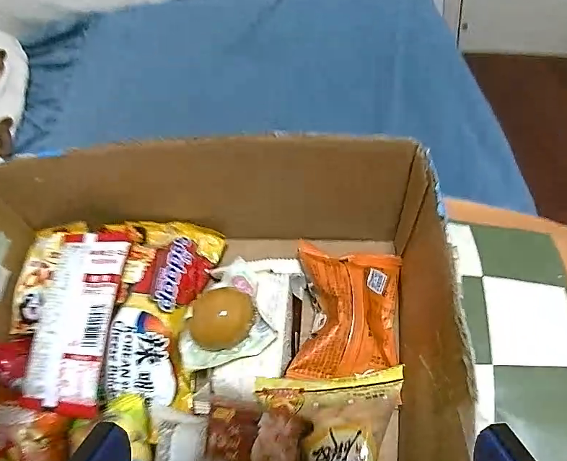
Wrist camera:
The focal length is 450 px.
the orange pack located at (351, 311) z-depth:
29 centimetres.
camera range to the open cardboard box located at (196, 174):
32 centimetres.
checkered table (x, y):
(521, 332)
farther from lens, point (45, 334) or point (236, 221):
Point (236, 221).
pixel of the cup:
Not in the image.
